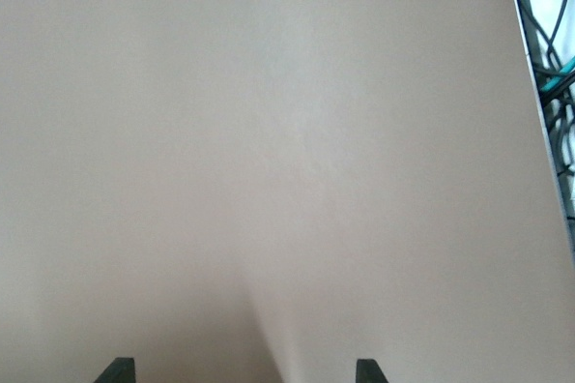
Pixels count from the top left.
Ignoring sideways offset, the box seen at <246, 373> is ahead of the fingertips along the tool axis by 294 mm.
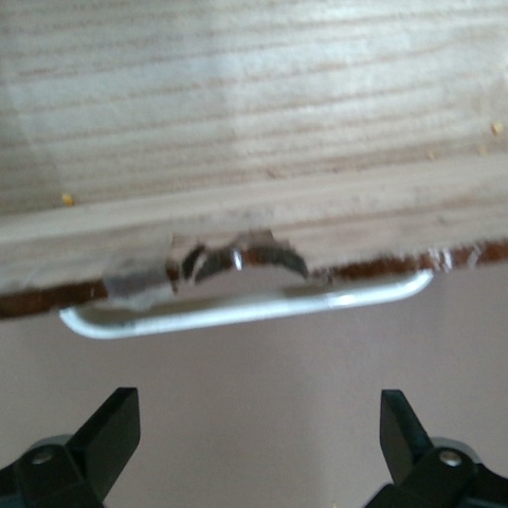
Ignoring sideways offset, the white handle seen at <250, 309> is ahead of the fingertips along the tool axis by 99 mm.
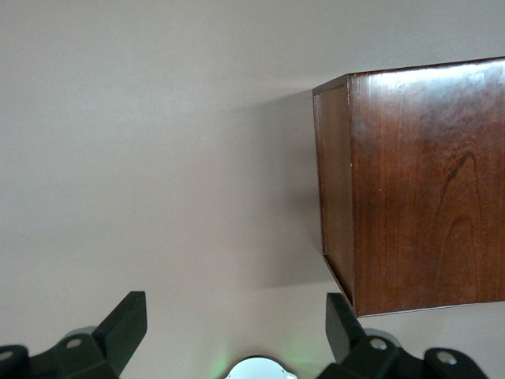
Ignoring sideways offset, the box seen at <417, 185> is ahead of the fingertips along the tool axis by 248 mm.
